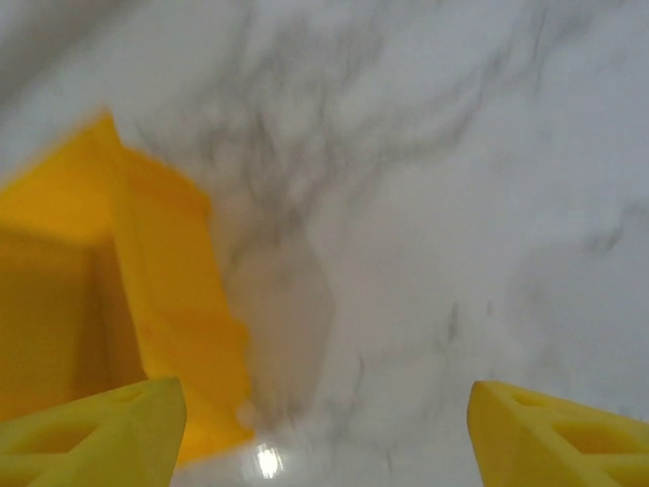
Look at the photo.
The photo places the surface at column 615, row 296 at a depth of 16.9 centimeters.
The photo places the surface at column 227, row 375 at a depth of 20.9 centimeters.
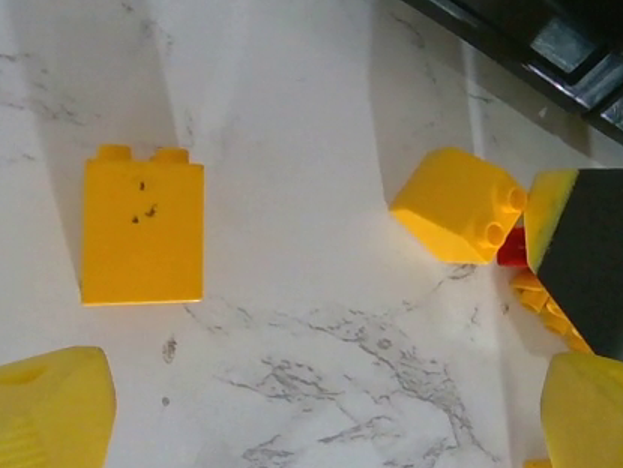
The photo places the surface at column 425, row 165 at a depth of 22.5 centimeters.
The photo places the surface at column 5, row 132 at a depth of 17.5 centimeters.
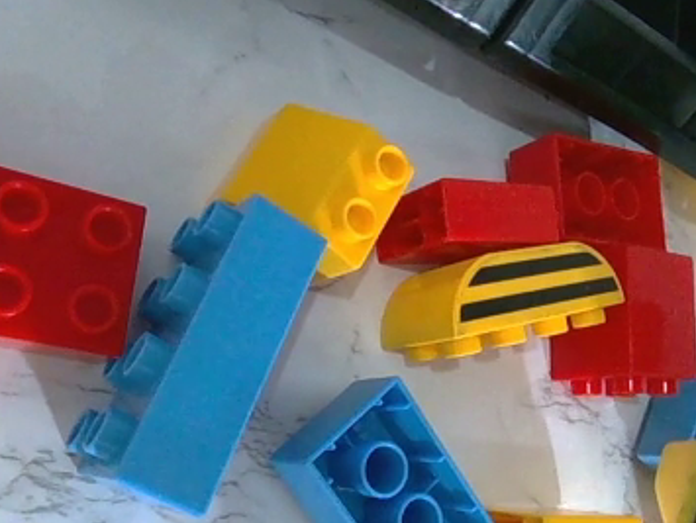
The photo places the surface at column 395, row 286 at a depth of 21.3 centimeters.
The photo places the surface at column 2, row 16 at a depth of 17.2 centimeters.
